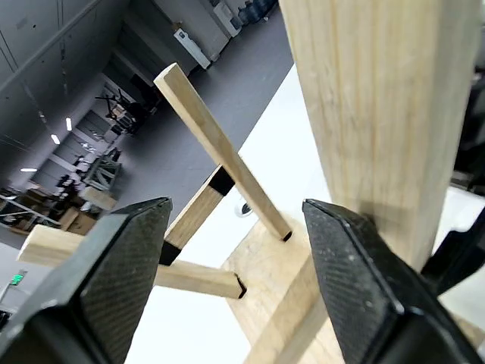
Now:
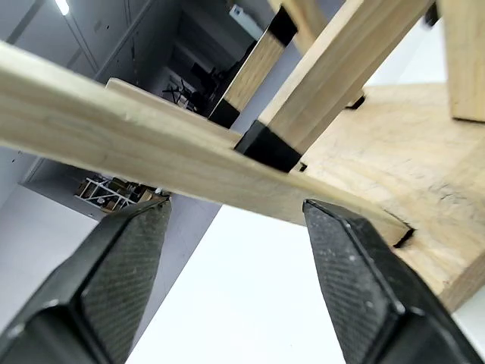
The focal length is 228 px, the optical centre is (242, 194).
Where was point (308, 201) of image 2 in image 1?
on the gripper
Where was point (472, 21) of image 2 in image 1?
hidden
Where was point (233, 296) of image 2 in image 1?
out of view
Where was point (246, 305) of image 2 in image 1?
out of view
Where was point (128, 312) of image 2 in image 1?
on the gripper
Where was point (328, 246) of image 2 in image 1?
on the gripper
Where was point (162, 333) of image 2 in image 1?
out of view
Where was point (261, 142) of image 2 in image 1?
moved
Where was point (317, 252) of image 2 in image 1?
on the gripper
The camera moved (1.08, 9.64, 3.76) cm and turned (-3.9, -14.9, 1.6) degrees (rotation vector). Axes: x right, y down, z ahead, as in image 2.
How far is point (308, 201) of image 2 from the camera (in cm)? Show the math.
Match in image 1: it moves with the camera, so can't triangulate
Depth ≈ 9.2 cm
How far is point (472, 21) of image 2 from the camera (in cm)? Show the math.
Match in image 1: hidden, so can't triangulate
Depth ≈ 11.0 cm
